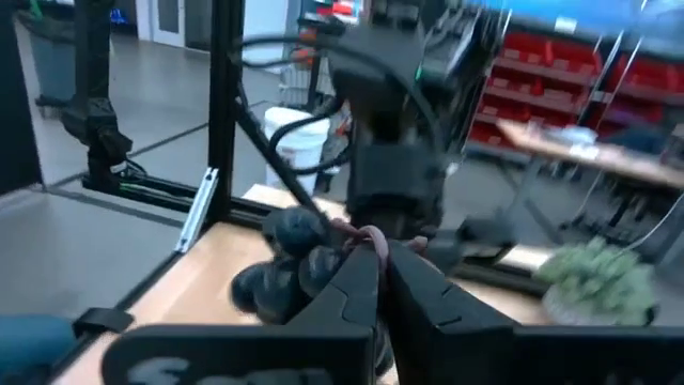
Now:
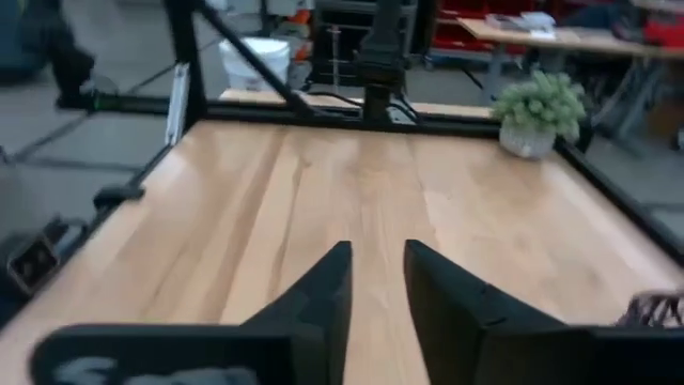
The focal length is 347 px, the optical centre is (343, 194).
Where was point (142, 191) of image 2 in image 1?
[131, 319]
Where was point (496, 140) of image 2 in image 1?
[538, 301]
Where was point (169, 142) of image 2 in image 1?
[180, 248]
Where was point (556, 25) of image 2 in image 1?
[597, 141]
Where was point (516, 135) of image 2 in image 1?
[567, 310]
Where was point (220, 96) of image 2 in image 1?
[245, 195]
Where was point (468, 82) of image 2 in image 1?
[501, 180]
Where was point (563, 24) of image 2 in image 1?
[605, 141]
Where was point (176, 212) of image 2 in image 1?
hidden
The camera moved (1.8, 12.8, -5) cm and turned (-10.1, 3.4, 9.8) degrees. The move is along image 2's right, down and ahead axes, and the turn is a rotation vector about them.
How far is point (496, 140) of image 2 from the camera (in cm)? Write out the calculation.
Same point in image 1: (538, 301)
Lens distortion: small
With the camera's turn undone = (538, 301) rotated by (10.1, -3.4, -9.8) degrees = (516, 204)
Shift in y = 204 − 140 = 64 px
Pixels from centre = 204 − 194 = 10 px
Depth = (focal length × move down − pixels from centre × move ahead) / shift = (347 × 12.8 − 10 × (-5)) / 64 = (4441.6 − (-50)) / 64 = 4491.6 / 64 = 70.2 cm
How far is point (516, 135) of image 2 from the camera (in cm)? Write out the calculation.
Same point in image 1: (567, 310)
Lens distortion: small
With the camera's turn undone = (567, 310) rotated by (10.1, -3.4, -9.8) degrees = (543, 208)
Shift in y = 208 − 135 = 73 px
Pixels from centre = 208 − 194 = 14 px
Depth = (focal length × move down − pixels from centre × move ahead) / shift = (347 × 12.8 − 14 × (-5)) / 73 = (4441.6 − (-70)) / 73 = 4511.6 / 73 = 61.8 cm
